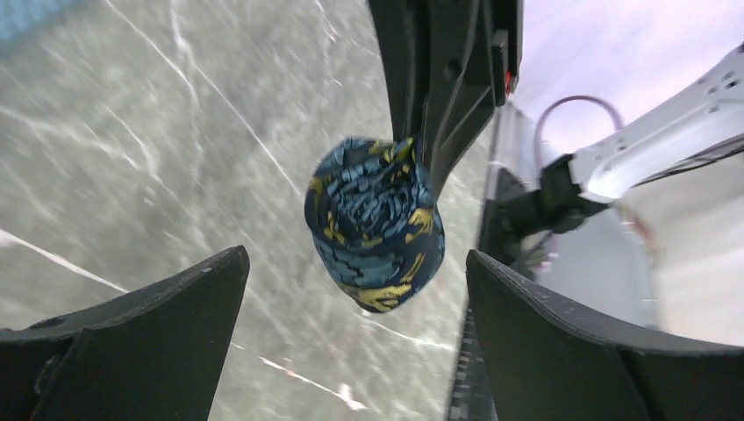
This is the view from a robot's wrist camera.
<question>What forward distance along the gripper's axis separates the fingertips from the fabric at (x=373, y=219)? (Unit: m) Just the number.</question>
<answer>0.036</answer>
